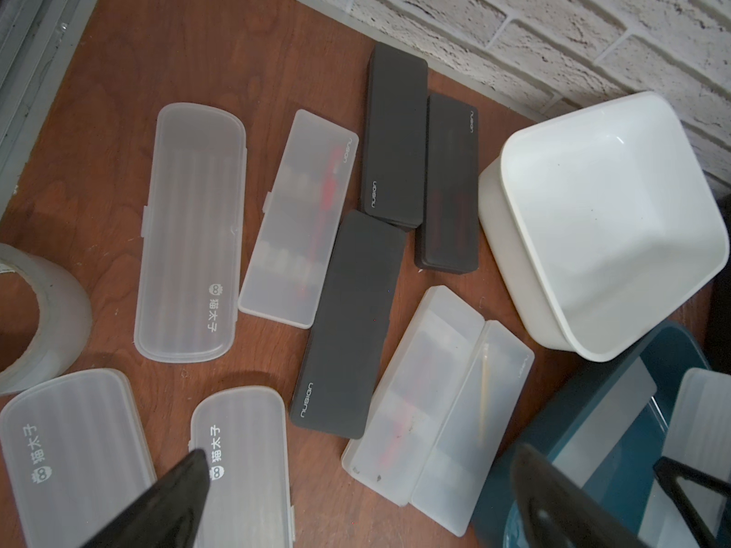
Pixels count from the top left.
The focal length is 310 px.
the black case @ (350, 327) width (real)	0.072 meters
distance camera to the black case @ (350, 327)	0.293 meters
